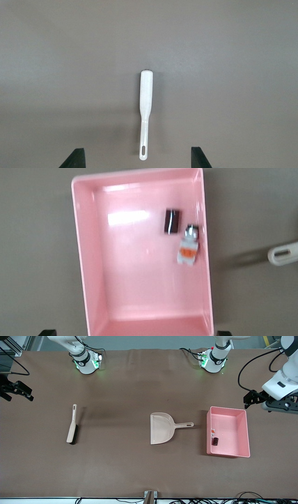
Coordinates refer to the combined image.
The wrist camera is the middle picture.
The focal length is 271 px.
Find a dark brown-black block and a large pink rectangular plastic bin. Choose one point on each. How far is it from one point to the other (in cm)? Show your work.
Dark brown-black block: at (171, 221), depth ~ 56.9 cm
Large pink rectangular plastic bin: at (85, 262), depth ~ 53.9 cm
Gap across the image ~ 19.4 cm
Depth gap = 56.9 - 53.9 = 3.0 cm
Distance = sqrt(gap across the image**2 + depth gap**2) = sqrt(19.4**2 + 3.0**2) = 19.6 cm
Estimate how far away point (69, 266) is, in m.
0.620
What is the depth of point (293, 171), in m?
0.561
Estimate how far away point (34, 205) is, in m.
0.618
